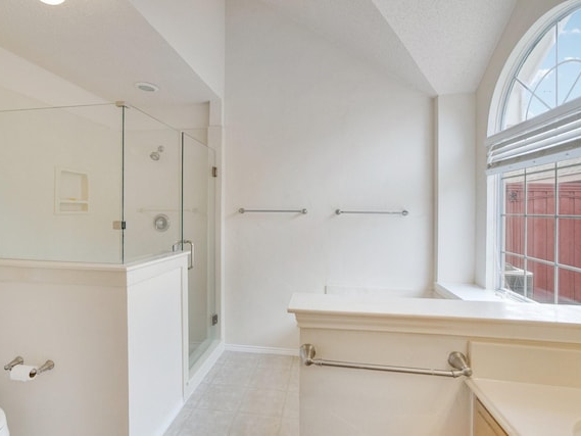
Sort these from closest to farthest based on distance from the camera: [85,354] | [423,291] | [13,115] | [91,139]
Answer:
[85,354]
[13,115]
[91,139]
[423,291]

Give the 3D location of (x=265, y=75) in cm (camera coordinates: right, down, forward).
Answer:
(-22, -127, 245)

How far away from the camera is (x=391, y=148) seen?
7.66 feet

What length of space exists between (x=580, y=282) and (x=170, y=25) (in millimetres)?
2567

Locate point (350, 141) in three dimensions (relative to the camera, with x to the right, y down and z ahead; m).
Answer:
(0.51, -0.65, 2.38)

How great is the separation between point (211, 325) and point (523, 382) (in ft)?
7.32

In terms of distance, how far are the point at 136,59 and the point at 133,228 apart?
1.08 meters

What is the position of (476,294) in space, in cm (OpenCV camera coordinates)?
(127, 52, 194)

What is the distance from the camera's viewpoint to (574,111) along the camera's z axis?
1.29 m

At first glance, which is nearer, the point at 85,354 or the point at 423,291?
the point at 85,354

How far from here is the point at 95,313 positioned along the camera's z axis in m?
1.31

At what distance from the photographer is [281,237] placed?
2.48m

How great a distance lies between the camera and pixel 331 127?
94.3 inches

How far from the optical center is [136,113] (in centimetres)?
164

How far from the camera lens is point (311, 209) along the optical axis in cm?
244

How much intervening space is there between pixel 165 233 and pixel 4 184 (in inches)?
37.3

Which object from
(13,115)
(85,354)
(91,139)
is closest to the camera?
(85,354)

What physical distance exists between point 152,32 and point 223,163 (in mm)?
1130

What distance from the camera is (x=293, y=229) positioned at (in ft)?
8.07

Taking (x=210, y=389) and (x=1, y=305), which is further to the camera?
(x=210, y=389)

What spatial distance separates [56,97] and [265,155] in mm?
1563

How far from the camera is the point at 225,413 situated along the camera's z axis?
1762mm

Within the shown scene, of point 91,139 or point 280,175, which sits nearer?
point 91,139
